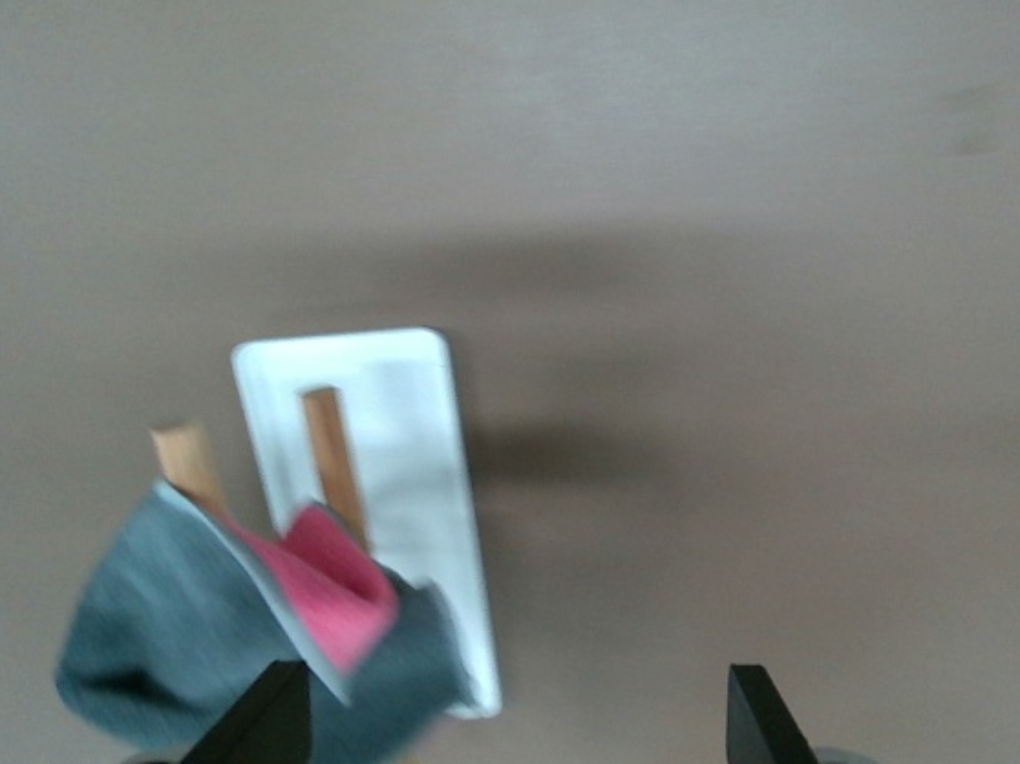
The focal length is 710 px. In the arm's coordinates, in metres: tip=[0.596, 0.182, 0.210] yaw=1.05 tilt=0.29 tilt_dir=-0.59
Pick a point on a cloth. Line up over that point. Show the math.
Cloth: pixel (172, 631)
Spot straight below the gripper: (553, 377)
Error right in the picture ~ -0.135 m
Error up in the picture ~ -0.046 m
Picture right, in the arm's axes = (cos(yaw), sin(yaw)) = (cos(1.05), sin(1.05)) = (0.498, 0.867)
Picture up, in the arm's axes = (-sin(yaw), cos(yaw)) = (-0.867, 0.498)
Move = error right * picture right + error up * picture up = -0.135 * (0.498, 0.867) + (-0.046) * (-0.867, 0.498) = (-0.027, -0.140) m
Target = tip + move = (0.596, 0.182) + (-0.027, -0.140) = (0.569, 0.042) m
Distance to move = sqrt((-0.027)**2 + (-0.140)**2) = 0.143 m
Lined up to begin with (within 0.02 m)? 0.143 >= 0.02, so no
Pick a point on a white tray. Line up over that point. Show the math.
White tray: pixel (392, 375)
Spot straight below the gripper: (553, 377)
Error right in the picture ~ -0.082 m
Error up in the picture ~ 0.005 m
Picture right, in the arm's axes = (cos(yaw), sin(yaw)) = (cos(1.05), sin(1.05)) = (0.498, 0.867)
Picture up, in the arm's axes = (-sin(yaw), cos(yaw)) = (-0.867, 0.498)
Move = error right * picture right + error up * picture up = -0.082 * (0.498, 0.867) + 0.005 * (-0.867, 0.498) = (-0.045, -0.069) m
Target = tip + move = (0.596, 0.182) + (-0.045, -0.069) = (0.551, 0.113) m
Distance to move = sqrt((-0.045)**2 + (-0.069)**2) = 0.082 m
Lined up to begin with (within 0.02 m)? 0.082 >= 0.02, so no
